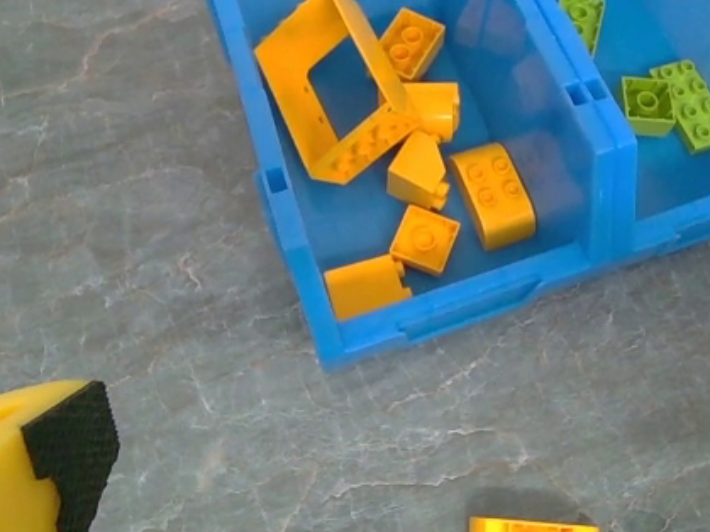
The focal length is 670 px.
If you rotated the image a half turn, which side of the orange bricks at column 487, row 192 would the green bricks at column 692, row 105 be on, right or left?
left
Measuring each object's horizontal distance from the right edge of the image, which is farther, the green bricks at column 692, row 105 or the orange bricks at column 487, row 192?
the orange bricks
